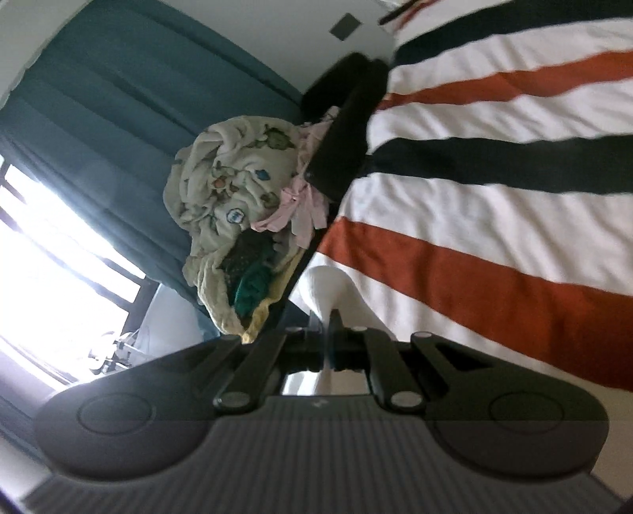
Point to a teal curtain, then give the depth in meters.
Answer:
(99, 118), 1.216 meters

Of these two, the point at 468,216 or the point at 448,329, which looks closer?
the point at 448,329

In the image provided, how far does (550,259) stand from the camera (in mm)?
250

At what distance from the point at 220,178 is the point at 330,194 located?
0.516 m

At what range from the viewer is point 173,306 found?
4.998ft

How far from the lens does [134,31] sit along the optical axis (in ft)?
3.941

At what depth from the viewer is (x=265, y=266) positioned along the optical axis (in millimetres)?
1238

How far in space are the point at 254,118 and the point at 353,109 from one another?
43.6cm

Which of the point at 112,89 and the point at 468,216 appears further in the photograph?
the point at 112,89

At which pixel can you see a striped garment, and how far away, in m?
(494,178), 0.357 m

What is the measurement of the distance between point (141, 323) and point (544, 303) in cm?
188.7

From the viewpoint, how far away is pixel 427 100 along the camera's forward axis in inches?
21.93

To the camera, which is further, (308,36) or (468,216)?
(308,36)

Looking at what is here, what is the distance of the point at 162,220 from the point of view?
142.8cm

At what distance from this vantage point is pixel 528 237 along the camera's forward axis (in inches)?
11.20

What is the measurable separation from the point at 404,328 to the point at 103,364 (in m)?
1.441

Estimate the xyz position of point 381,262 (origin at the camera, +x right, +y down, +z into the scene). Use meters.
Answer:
(0.097, 0.026, 0.470)

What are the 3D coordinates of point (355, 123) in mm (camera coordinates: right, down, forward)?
(133, -487, 1091)

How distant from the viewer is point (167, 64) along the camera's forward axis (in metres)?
1.358
